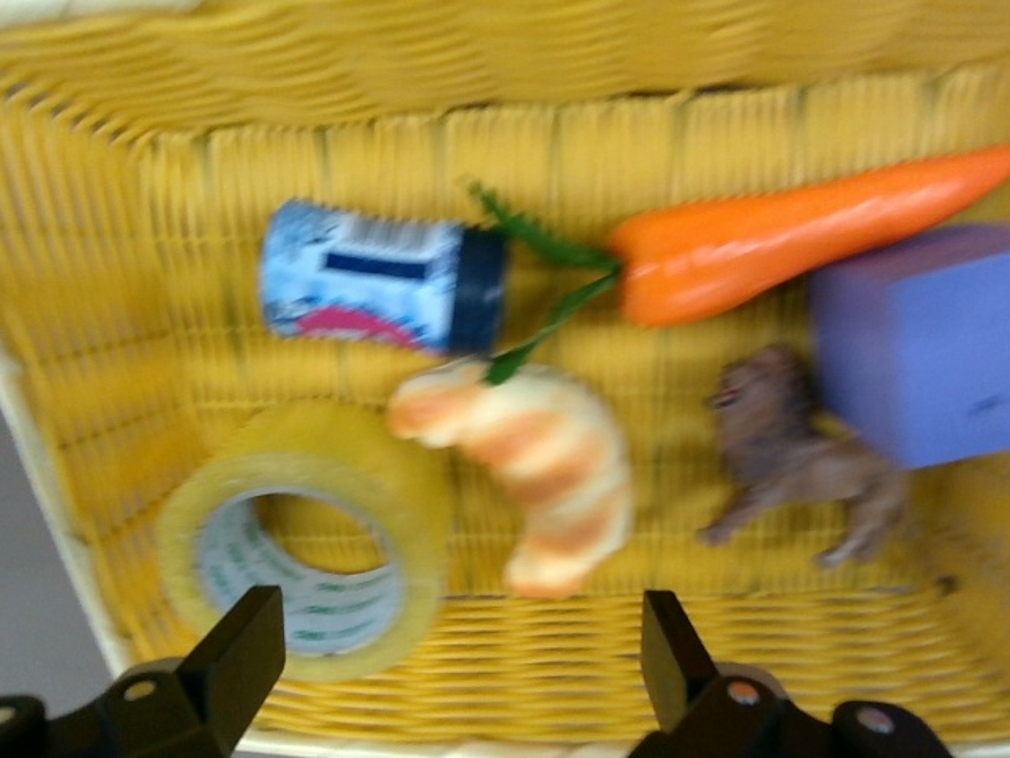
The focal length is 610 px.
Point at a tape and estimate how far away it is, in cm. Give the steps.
Location: (324, 450)
Endpoints: (193, 477), (441, 599)
Apparent size = √((441 - 193)² + (599 - 477)²) = 276 px
Real size ≈ 10.4 cm
Distance from the camera = focal length · real size / apparent size = 610 · 10.4 / 276 = 23.0 cm
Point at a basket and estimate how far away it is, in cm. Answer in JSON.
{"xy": [160, 133], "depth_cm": 22.8}
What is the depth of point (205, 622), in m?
0.248
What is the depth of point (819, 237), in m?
0.196
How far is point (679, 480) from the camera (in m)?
0.265
